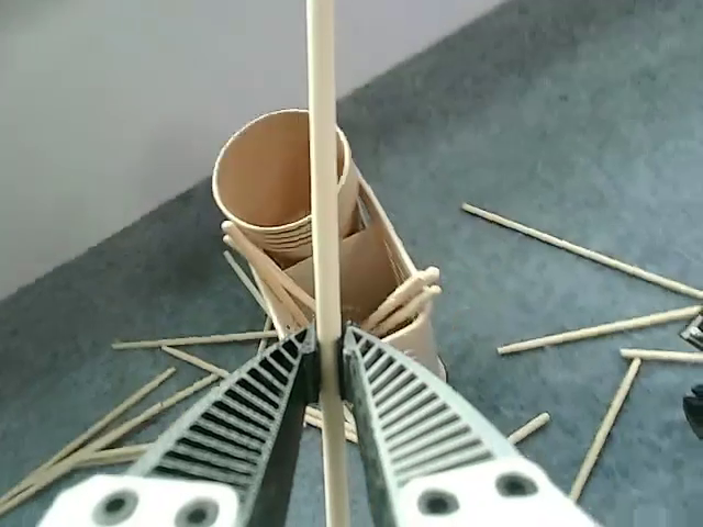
<question>Give the depth of the point at (x=515, y=383) relative to the camera. Answer in cm. Format: JSON</question>
<answer>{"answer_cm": 35}</answer>
<question>The point at (x=156, y=326) is how far from the camera in cm? Format: JSON</question>
<answer>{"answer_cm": 45}</answer>
<question>Estimate how far from the lens the point at (x=584, y=303) is. Answer in cm. Format: JSON</question>
<answer>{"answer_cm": 37}</answer>
<question>From the viewpoint of this shot, is the point at (x=17, y=470) under 17cm away? Format: JSON</question>
<answer>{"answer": false}</answer>
